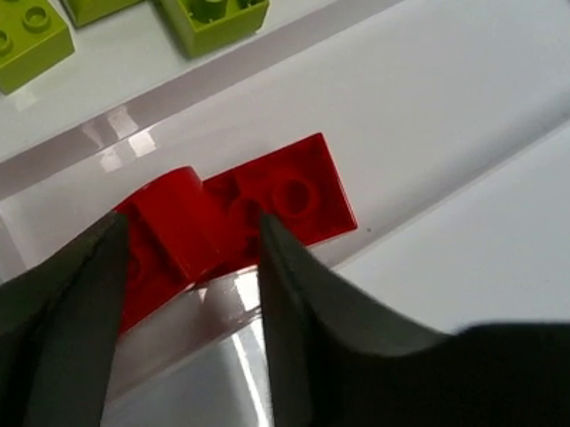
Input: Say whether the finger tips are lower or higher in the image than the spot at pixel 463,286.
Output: higher
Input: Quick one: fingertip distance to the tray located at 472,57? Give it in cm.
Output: 15.8
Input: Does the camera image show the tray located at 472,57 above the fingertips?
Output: yes
